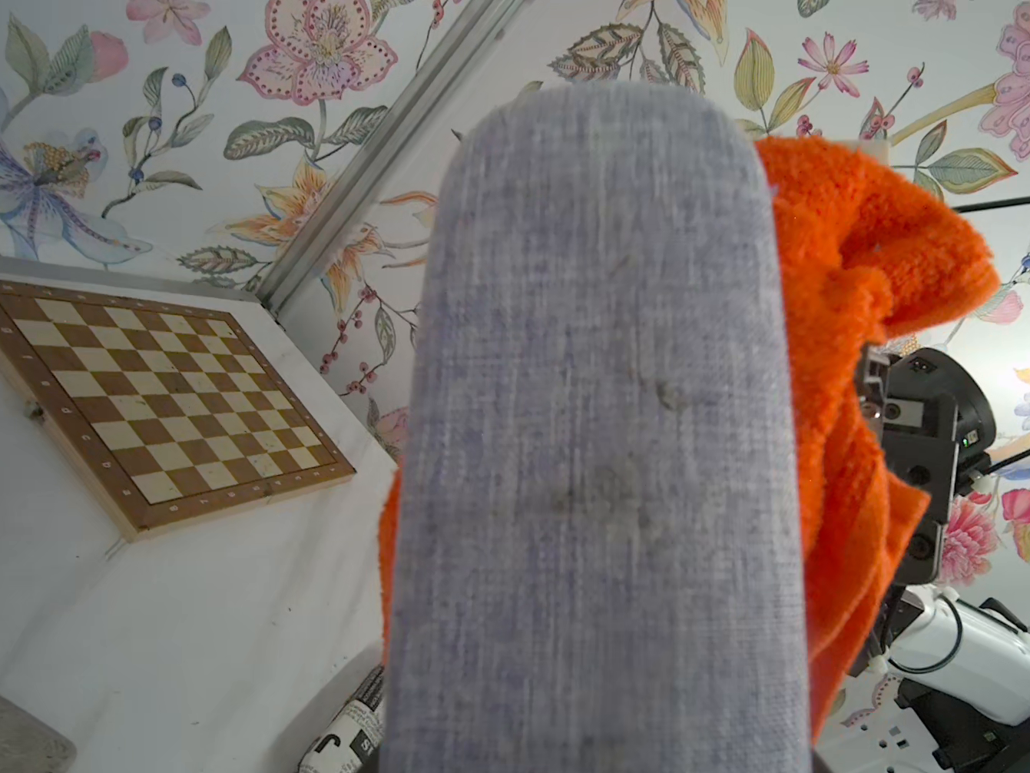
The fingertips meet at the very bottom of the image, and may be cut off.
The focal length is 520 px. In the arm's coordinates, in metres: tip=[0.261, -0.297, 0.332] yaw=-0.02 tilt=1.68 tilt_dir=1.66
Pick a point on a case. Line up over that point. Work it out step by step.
Case: pixel (595, 479)
Where the gripper would land: (592, 742)
Error right in the image ~ -0.037 m
Error up in the image ~ -0.010 m (measured in the arm's xy plane; from this camera angle, the point appears above the landing spot)
Image right, in the arm's axes = (cos(yaw), sin(yaw)) = (cos(-0.02), sin(-0.02)) = (1.000, -0.020)
Image up, in the arm's axes = (-sin(yaw), cos(yaw)) = (0.020, 1.000)
Move = error right * image right + error up * image up = -0.037 * (1.000, -0.020) + (-0.010) * (0.020, 1.000) = (-0.037, -0.009) m
Goal = tip + move = (0.261, -0.297) + (-0.037, -0.009) = (0.224, -0.306) m
Distance to move = sqrt((-0.037)**2 + (-0.009)**2) = 0.038 m
Lined up to begin with (within 0.02 m)? 0.038 >= 0.02, so no
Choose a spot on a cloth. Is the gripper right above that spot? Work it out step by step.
Cloth: pixel (843, 280)
Where the gripper would land: (592, 742)
Error right in the image ~ -0.020 m (measured in the arm's xy plane; from this camera angle, the point appears right of the landing spot)
Error up in the image ~ 0.028 m
Image right, in the arm's axes = (cos(yaw), sin(yaw)) = (cos(-0.02), sin(-0.02)) = (1.000, -0.020)
Image up, in the arm's axes = (-sin(yaw), cos(yaw)) = (0.020, 1.000)
Move = error right * image right + error up * image up = -0.020 * (1.000, -0.020) + 0.028 * (0.020, 1.000) = (-0.019, 0.028) m
Goal = tip + move = (0.261, -0.297) + (-0.019, 0.028) = (0.242, -0.269) m
Distance to move = sqrt((-0.019)**2 + 0.028**2) = 0.034 m
Lined up (within 0.02 m)? 0.034 >= 0.02, so no
